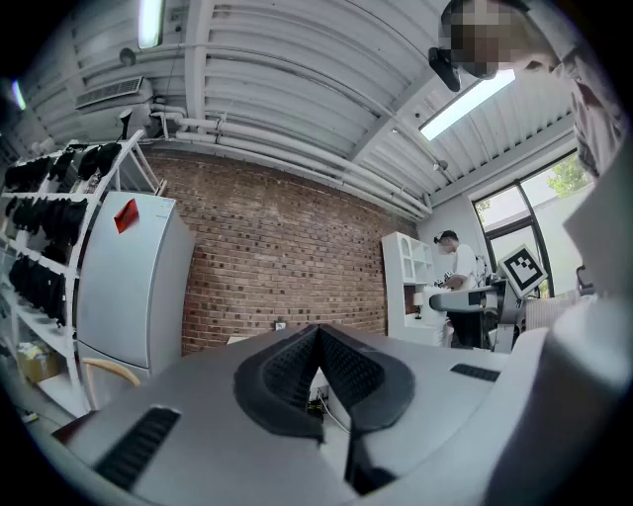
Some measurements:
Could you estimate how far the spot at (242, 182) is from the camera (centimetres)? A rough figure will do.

Around 137 centimetres

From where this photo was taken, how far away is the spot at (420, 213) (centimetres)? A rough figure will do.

Around 217 centimetres

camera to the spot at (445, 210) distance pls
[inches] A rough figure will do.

Around 78 inches

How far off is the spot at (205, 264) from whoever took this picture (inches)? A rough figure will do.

Around 42 inches

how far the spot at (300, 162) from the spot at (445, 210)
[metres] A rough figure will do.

Around 2.41 metres

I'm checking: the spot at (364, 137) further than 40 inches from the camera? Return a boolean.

True

